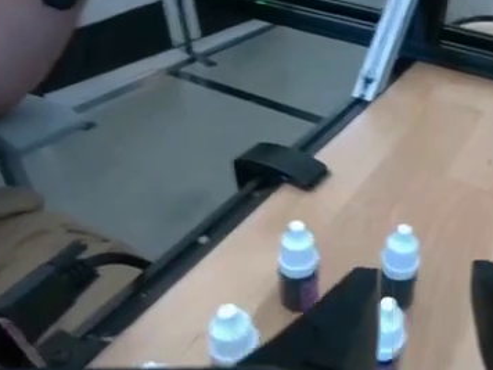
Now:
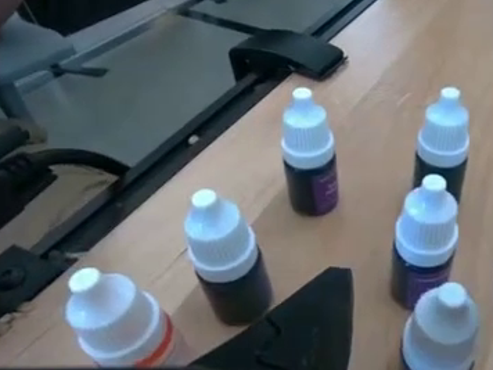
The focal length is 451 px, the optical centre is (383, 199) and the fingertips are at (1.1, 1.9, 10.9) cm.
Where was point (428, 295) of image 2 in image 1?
out of view
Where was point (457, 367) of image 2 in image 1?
out of view
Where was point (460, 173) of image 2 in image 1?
[412, 284]
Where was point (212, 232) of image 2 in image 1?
[230, 335]
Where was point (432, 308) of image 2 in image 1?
out of view
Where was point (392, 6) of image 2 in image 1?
[369, 123]
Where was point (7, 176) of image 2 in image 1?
[68, 278]
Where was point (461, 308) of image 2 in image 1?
out of view
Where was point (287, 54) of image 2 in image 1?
[280, 167]
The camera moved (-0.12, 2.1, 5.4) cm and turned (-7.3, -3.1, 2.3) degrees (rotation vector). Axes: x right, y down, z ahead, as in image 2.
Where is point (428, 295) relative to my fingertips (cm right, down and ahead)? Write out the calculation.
In image 1: out of view, so can't triangulate
Depth ≈ 10.0 cm
Right of the camera = (x − centre x) × depth / focal length = (428 − 383) × 10.0 / 451 = 1.0 cm
Down from the camera = (y − centre y) × depth / focal length = (295 − 199) × 10.0 / 451 = 2.1 cm
From the fingertips = (right, down, depth) − fingertips = (1.0, 2.1, 10.0) − (1.1, 1.9, 10.9) = (-0.1, 0.2, -0.9) cm
Between the fingers? yes
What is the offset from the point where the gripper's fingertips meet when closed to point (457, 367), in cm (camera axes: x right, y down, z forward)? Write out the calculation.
In image 1: out of view, so can't triangulate
Depth ≈ 9.8 cm
Right of the camera = (x − centre x) × depth / focal length = (457 − 383) × 9.8 / 451 = 1.6 cm
Down from the camera = (y − centre y) × depth / focal length = (367 − 199) × 9.8 / 451 = 3.7 cm
From the fingertips = (right, down, depth) − fingertips = (1.6, 3.7, 9.8) − (1.1, 1.9, 10.9) = (0.5, 1.8, -1.1) cm
Between the fingers? maybe
